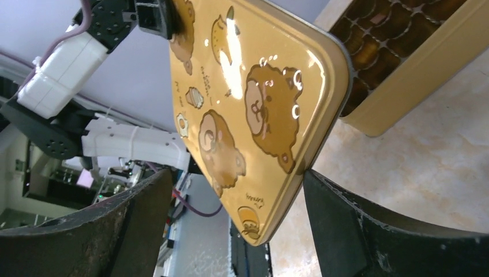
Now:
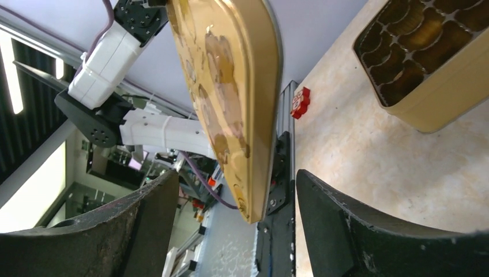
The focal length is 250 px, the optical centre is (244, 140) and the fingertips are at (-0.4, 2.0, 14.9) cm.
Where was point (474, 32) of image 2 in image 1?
[401, 58]
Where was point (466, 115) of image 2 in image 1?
[400, 121]
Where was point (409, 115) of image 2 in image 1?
[359, 123]
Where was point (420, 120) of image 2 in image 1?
[368, 126]
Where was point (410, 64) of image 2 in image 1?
[356, 80]
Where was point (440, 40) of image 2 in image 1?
[378, 62]
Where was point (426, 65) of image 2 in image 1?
[369, 82]
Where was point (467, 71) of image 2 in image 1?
[399, 87]
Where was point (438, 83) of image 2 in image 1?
[379, 97]
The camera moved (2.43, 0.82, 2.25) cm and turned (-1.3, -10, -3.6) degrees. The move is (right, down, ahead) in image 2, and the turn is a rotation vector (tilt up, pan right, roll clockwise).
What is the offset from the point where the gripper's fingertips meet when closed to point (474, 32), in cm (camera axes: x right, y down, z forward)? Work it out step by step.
In image 1: (401, 58)
Lens distortion: small
Corrected for the turn = (401, 58) rotated by (1.3, 10, 3.6) degrees = (478, 52)
Parallax in y = 52 - 32 = 20 px
Pixels from centre = 52 - 140 = -88 px
Depth = (focal length * move down - pixels from centre * move ahead) / parallax = (250 * 0.82 - (-88) * 2.25) / 20 = (205 - (-198)) / 20 = 403 / 20 = 20.1 cm
Right of the camera: about 18.7 cm
Down from the camera: about -8.7 cm
Offset = (right, down, depth) - fingertips = (18.7, -8.7, 20.1) - (-0.4, 2.0, 14.9) = (19.1, -10.7, 5.2) cm
Between the fingers? no
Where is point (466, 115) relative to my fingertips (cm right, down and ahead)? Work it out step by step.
In image 1: (400, 121)
Lens distortion: small
Corrected for the turn = (400, 121) rotated by (1.3, 10, 3.6) degrees = (470, 125)
Parallax in y = 125 - 115 = 10 px
Pixels from centre = 125 - 140 = -15 px
Depth = (focal length * move down - pixels from centre * move ahead) / parallax = (250 * 0.82 - (-15) * 2.25) / 10 = (205 - (-33.75)) / 10 = 238.75 / 10 = 23.9 cm
Right of the camera: about 21.5 cm
Down from the camera: about -2.4 cm
Offset = (right, down, depth) - fingertips = (21.5, -2.4, 23.9) - (-0.4, 2.0, 14.9) = (21.9, -4.4, 9.0) cm
Between the fingers? no
